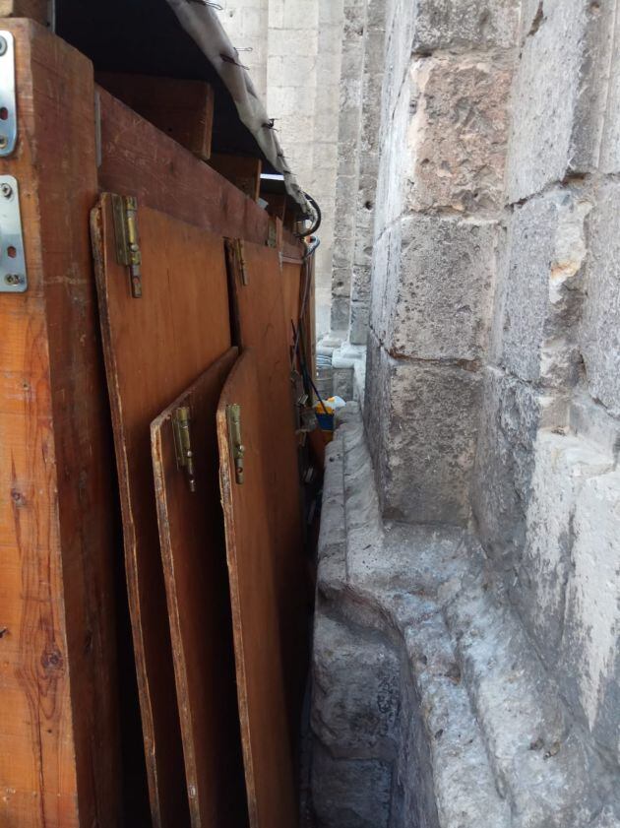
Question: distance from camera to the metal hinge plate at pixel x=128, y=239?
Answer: 45.3 inches

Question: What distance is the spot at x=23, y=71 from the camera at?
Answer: 38.0 inches

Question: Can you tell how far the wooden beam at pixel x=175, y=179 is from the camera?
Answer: 59.2 inches

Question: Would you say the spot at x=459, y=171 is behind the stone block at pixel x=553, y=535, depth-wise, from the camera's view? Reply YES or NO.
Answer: YES

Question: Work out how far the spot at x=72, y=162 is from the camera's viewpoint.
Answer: 41.5 inches

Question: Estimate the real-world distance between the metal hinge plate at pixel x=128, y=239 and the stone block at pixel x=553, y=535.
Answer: 28.9 inches

